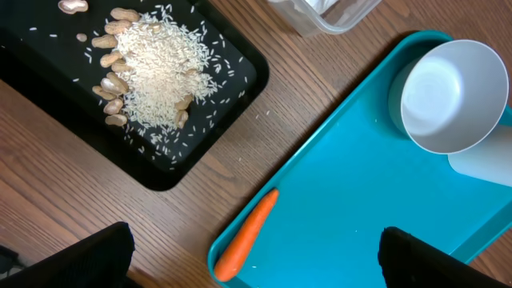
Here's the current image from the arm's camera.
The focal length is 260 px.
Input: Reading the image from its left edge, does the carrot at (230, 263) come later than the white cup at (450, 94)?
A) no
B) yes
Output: A) no
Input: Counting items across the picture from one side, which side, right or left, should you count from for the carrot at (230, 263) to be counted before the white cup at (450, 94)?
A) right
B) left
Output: B) left
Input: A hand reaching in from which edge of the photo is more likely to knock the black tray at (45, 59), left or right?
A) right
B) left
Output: B) left
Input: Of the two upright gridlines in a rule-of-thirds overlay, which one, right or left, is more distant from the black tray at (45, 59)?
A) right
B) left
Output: A) right
